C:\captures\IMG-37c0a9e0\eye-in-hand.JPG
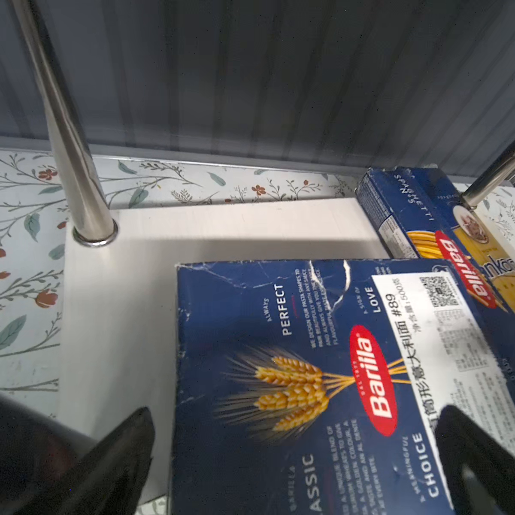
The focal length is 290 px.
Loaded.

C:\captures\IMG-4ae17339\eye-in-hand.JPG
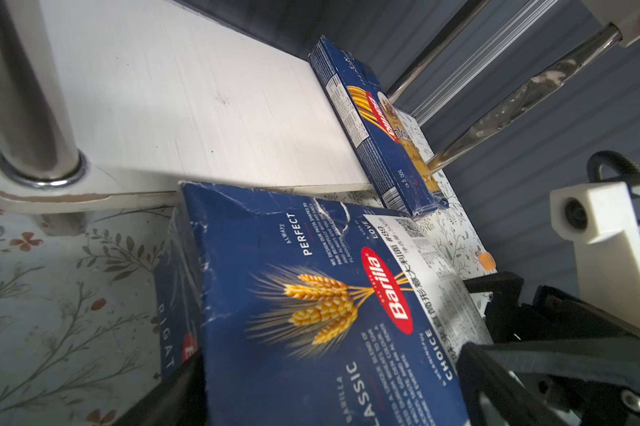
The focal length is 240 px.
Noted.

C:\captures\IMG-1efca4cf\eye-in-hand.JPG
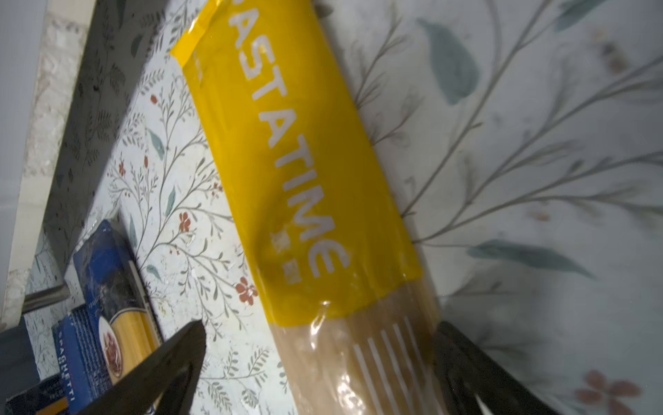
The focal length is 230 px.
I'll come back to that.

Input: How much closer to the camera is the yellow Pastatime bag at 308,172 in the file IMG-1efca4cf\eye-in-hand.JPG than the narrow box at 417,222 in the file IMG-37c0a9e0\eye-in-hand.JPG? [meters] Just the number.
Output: 0.196
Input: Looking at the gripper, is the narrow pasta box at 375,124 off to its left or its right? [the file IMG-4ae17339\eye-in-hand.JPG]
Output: right
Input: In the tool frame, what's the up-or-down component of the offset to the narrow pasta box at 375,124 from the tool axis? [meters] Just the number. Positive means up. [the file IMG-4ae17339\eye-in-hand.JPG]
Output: 0.048
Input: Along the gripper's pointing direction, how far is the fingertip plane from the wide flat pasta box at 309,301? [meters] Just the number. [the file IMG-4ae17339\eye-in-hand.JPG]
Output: 0.021
